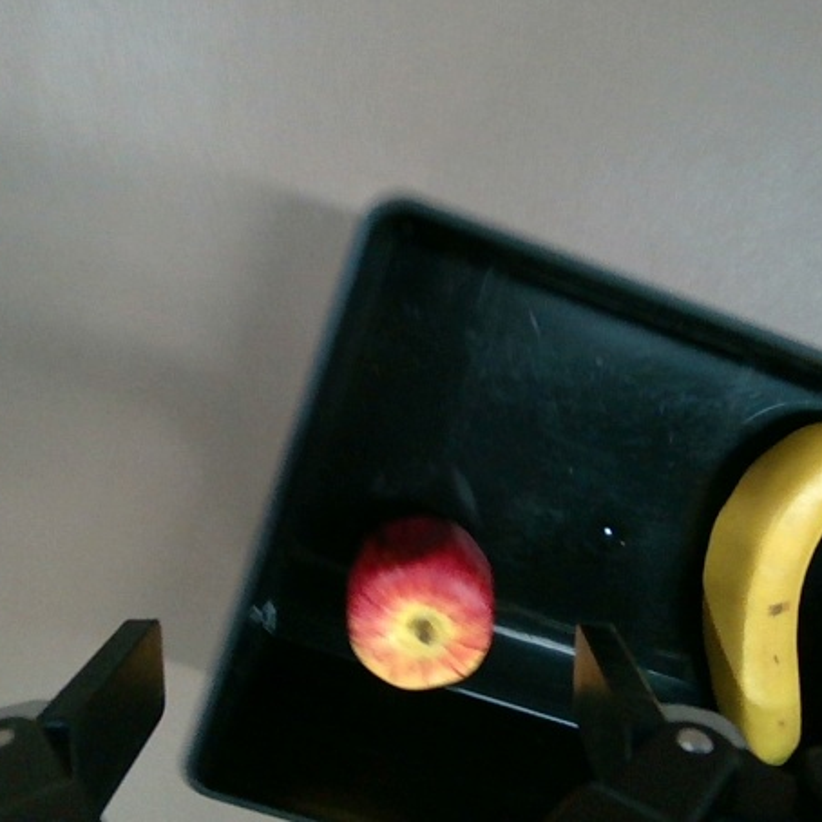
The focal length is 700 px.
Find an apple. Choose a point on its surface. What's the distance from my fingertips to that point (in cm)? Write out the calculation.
Where the fingertips would meet: at (369, 660), depth ~ 16.4 cm
Apple: at (420, 602), depth ~ 28.8 cm
Ahead = object depth - fingertip depth = 28.8 - 16.4 = 12.4 cm
Right of the fingertips ~ 1.4 cm
Down from the fingertips ~ 2.3 cm
Distance = sqrt(ahead**2 + right**2 + down**2) = sqrt(12.4**2 + 1.4**2 + 2.3**2) = 12.7 cm
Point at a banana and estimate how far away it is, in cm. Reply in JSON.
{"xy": [772, 580], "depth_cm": 31.4}
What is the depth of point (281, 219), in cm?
31.8
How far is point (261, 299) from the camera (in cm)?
32.7
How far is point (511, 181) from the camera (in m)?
0.314
